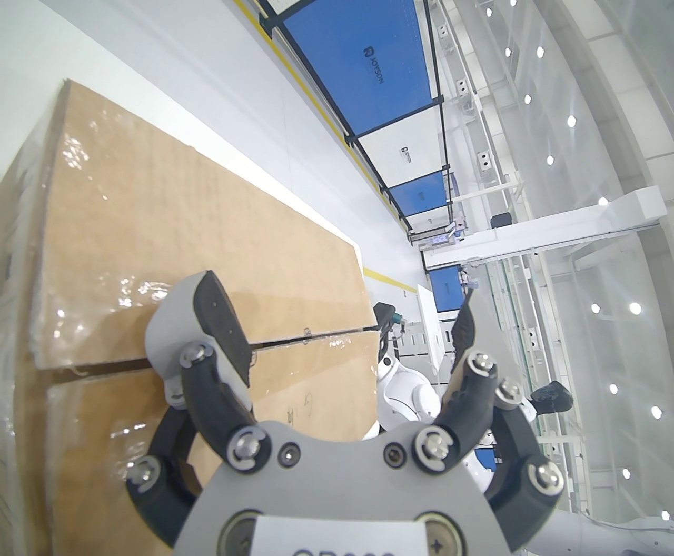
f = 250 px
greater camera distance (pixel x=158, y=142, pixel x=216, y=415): Pixel x=158, y=142.
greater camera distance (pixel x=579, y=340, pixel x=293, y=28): Pixel x=579, y=340.
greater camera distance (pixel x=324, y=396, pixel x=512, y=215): Pixel x=512, y=215.
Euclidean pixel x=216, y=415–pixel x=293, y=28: 2.648 m.
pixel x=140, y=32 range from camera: 0.917 m.
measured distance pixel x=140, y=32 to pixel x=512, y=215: 6.597 m.
